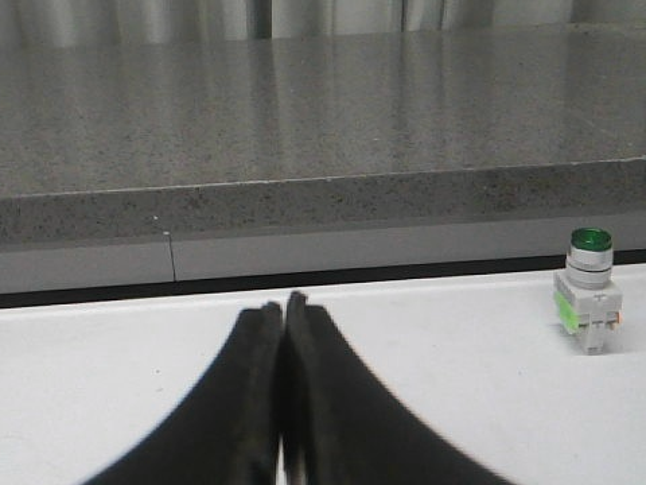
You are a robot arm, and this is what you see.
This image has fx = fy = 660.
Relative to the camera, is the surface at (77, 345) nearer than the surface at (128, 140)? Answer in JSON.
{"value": true}
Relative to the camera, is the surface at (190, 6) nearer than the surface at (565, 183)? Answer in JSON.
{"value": false}
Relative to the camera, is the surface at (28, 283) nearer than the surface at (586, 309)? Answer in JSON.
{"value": false}
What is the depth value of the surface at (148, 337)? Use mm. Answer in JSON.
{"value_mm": 482}
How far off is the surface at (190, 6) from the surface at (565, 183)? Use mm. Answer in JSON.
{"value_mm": 743}
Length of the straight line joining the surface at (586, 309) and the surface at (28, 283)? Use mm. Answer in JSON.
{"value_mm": 412}
